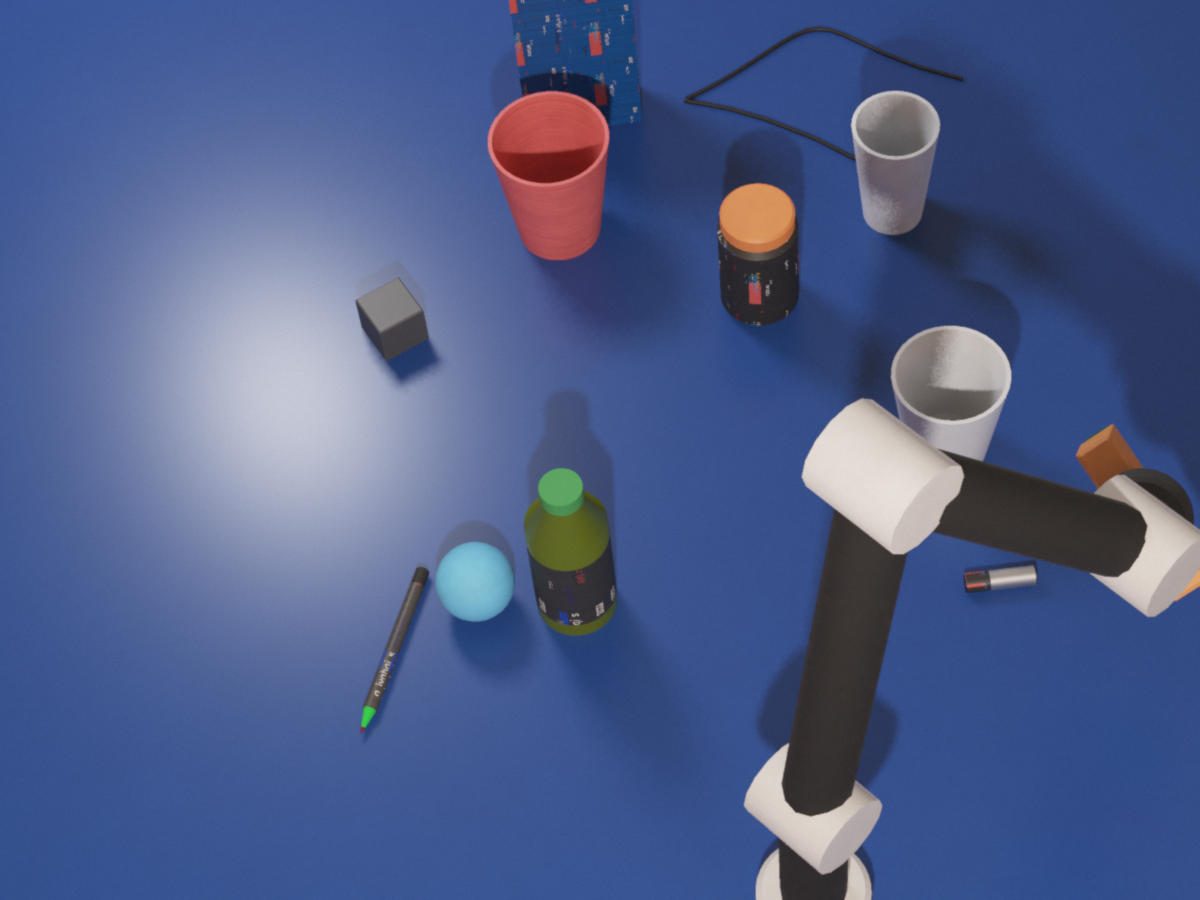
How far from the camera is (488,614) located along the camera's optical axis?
78.11 inches

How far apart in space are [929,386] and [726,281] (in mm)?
175

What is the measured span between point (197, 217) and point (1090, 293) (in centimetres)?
70.5

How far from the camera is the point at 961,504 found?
150.3cm

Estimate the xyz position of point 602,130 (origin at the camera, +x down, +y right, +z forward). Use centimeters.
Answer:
(-24.2, 0.2, 211.7)

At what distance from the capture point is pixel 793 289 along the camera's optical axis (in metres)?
2.114

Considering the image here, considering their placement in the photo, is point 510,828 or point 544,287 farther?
point 544,287

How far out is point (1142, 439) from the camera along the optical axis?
205.9cm

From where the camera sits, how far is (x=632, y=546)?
2038 mm

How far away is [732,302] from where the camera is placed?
6.952 feet

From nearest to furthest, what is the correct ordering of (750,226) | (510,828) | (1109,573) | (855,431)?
(855,431), (1109,573), (510,828), (750,226)

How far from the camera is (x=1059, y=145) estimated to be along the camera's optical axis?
87.07 inches

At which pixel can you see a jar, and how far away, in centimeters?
(758, 254), 205.9 centimeters

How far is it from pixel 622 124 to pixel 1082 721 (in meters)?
0.634

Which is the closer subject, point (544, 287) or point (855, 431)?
point (855, 431)

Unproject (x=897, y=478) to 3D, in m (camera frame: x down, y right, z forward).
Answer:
(0.015, 0.155, 1.458)

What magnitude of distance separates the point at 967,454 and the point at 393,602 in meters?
0.428

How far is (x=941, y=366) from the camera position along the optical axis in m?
2.038
